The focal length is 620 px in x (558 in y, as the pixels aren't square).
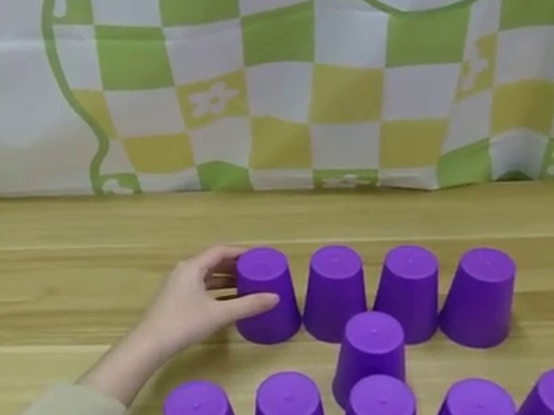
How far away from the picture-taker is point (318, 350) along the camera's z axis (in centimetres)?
56.3

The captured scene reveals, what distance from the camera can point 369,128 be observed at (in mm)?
653

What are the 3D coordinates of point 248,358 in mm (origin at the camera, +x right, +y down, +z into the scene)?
(-25, 149, 557)

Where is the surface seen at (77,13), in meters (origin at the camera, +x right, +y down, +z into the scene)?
(-0.190, -0.204, 0.586)

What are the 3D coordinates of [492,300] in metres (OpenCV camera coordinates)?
(0.178, 0.085, 0.522)

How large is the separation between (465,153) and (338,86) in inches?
7.64

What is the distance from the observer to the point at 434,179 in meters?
0.715

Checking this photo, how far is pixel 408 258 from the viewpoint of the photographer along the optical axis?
0.525 m

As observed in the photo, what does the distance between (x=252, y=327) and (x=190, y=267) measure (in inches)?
3.77

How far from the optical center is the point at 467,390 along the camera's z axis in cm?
41.7

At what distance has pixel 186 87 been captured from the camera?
626 mm

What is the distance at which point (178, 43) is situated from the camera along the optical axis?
58.4 cm

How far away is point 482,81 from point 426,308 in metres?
0.286

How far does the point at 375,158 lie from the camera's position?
0.682 meters

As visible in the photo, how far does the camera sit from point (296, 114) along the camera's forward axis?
0.655 meters
